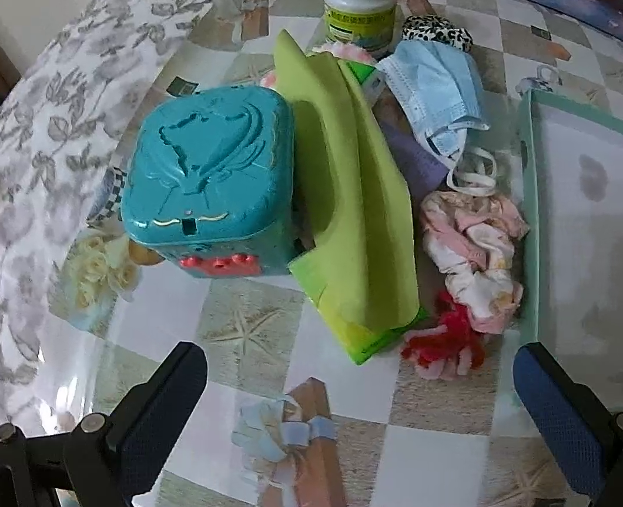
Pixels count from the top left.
what depth is point x=139, y=304 at
(a) 14.9 centimetres
(b) 21.8 centimetres
(c) 32.0 centimetres
(d) 10.1 centimetres
Answer: b
For the log: distance between point x=158, y=454 and point x=139, y=304?
(a) 16.2 centimetres
(b) 33.7 centimetres
(c) 147.1 centimetres
(d) 70.5 centimetres
Answer: a
Depth check: which is nearer the camera, point x=476, y=108 or point x=230, y=28?
(a) point x=476, y=108
(b) point x=230, y=28
Answer: a
What's the range from the camera to point x=519, y=40?
(a) 19.9 centimetres
(b) 28.1 centimetres
Answer: b
